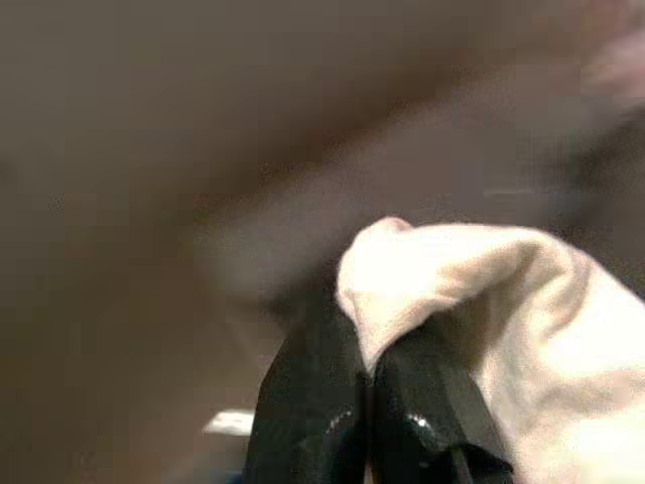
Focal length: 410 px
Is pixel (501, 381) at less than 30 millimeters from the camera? nope
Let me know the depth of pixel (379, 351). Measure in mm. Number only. 69
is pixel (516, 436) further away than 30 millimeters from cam yep
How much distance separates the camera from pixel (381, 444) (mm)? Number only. 63
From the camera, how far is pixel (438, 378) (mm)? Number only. 63
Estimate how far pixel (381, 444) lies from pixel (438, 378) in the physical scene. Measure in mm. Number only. 14
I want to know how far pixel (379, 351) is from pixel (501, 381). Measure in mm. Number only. 28
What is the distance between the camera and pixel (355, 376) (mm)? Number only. 65
